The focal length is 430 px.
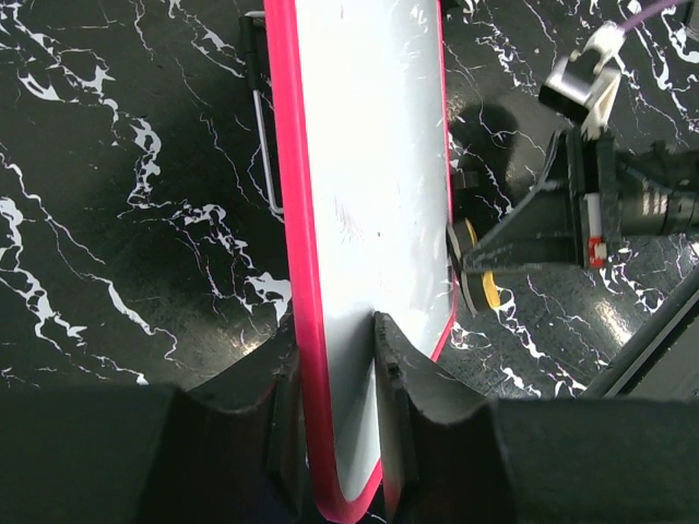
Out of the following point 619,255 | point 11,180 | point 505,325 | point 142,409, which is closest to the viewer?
point 142,409

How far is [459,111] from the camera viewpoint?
0.375m

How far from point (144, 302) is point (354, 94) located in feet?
0.843

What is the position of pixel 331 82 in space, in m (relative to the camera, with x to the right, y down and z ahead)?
(-0.006, -0.052, 0.121)

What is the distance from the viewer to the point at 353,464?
0.129 meters

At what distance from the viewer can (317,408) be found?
0.112m

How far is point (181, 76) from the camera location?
319 millimetres

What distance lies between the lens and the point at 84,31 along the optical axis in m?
0.301

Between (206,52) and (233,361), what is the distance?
0.241 m

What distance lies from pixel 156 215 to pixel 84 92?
100mm

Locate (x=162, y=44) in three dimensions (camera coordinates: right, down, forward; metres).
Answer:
(-0.141, -0.165, 0.314)

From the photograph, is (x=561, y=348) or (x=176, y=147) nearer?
(x=176, y=147)

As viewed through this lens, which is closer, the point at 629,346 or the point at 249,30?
the point at 249,30

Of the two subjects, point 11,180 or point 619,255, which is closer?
point 11,180

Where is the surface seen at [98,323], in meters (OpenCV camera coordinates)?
(-0.189, 0.043, 0.316)

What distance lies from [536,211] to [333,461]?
25.2 cm

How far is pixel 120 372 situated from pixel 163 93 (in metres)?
0.214

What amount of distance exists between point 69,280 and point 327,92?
283 millimetres

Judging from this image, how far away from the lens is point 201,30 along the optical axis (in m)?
0.320

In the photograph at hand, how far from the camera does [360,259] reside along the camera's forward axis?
141 millimetres

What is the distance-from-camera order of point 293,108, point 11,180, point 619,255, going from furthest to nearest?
point 619,255 > point 11,180 > point 293,108

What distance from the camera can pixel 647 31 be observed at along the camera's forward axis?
418 millimetres

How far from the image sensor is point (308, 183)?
106 mm
